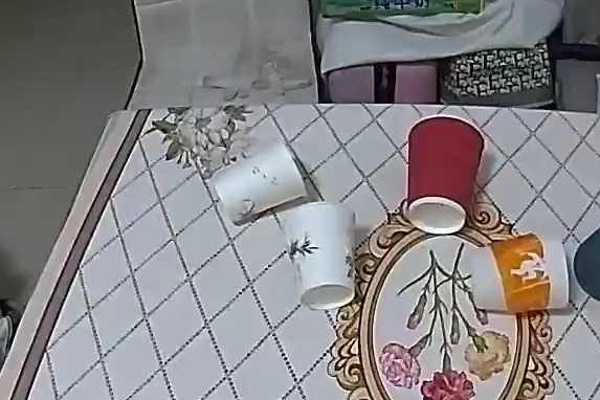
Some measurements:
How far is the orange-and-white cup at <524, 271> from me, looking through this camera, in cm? 58.9
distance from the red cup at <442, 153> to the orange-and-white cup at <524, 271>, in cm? 17.1
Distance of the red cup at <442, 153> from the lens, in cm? 68.3
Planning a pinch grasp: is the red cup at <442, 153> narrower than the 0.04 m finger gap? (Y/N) N
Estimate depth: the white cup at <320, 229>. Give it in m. 0.635
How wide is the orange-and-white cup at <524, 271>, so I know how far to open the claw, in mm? 93
